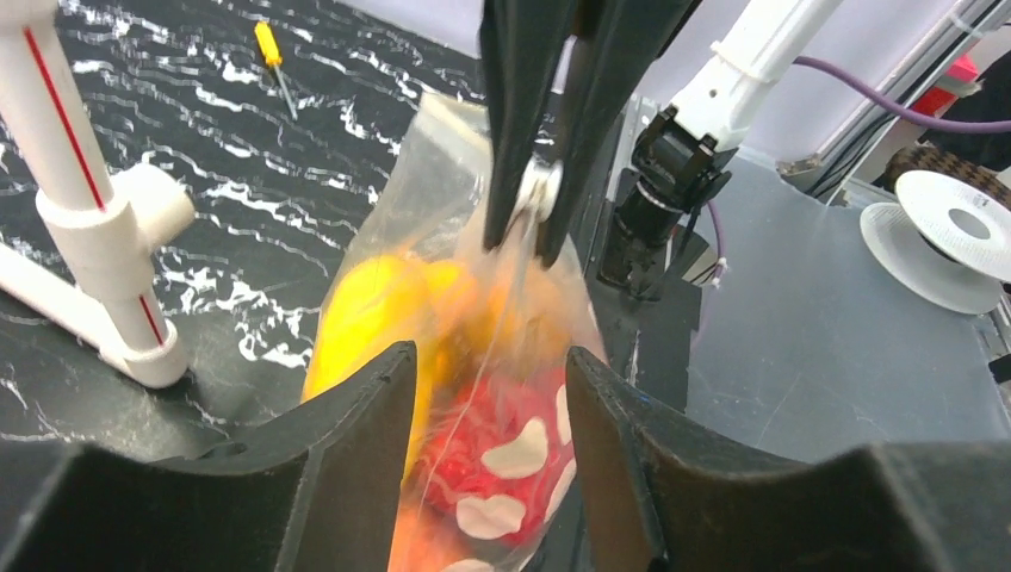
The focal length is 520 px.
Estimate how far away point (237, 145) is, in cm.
51.3
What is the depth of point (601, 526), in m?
0.098
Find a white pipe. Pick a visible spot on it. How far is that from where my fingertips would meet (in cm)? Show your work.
Where the fingertips would meet: at (488, 352), depth ≈ 14.9 cm
White pipe: at (106, 237), depth ≈ 23.4 cm
Forward = object depth - fingertip depth = 23.4 - 14.9 = 8.5 cm
Right of the fingertips ≈ -17.7 cm
Down from the fingertips ≈ -4.2 cm
Straight-line distance = sqrt(forward^2 + right^2 + down^2) = sqrt(8.5^2 + (-17.7)^2 + (-4.2)^2) = 20.1 cm
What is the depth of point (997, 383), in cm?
60.3
